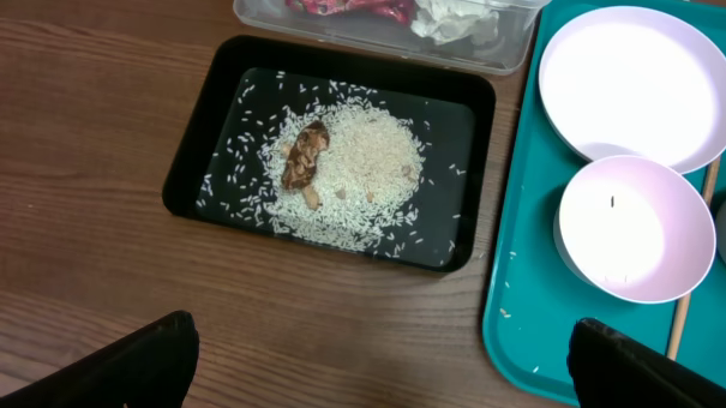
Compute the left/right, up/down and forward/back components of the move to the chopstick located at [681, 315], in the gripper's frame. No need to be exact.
Right by 250 mm, down by 162 mm, forward by 178 mm.

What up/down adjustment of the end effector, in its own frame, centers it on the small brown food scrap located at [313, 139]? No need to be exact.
Down by 42 mm.

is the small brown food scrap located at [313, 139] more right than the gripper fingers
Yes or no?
No.

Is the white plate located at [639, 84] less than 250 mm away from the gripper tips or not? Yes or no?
No.

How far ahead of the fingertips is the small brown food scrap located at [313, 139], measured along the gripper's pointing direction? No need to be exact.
282 mm.

